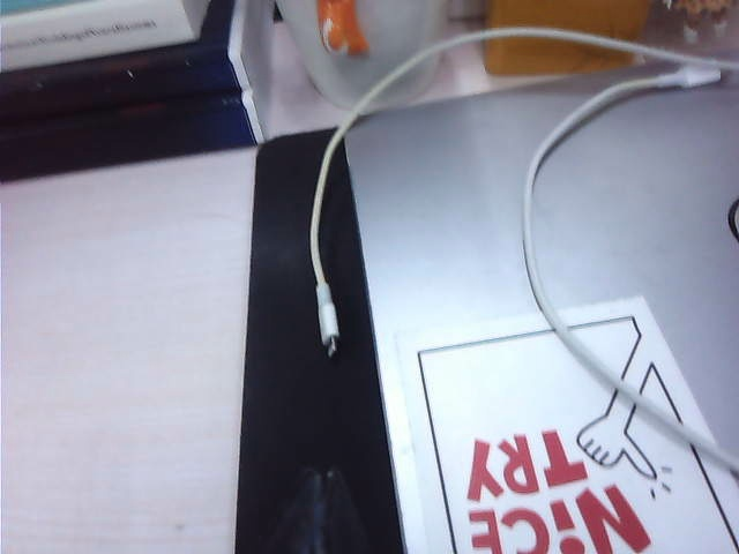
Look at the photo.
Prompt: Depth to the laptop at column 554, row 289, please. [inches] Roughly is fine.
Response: About 8 inches

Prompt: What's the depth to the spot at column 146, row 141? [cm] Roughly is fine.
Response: About 30 centimeters

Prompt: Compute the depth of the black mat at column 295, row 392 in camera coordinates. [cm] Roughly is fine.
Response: About 21 centimeters

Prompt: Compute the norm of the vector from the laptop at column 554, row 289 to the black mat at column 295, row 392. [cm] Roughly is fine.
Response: About 11 centimeters

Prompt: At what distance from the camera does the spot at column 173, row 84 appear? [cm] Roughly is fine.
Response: About 28 centimeters

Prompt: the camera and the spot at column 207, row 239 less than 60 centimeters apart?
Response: Yes

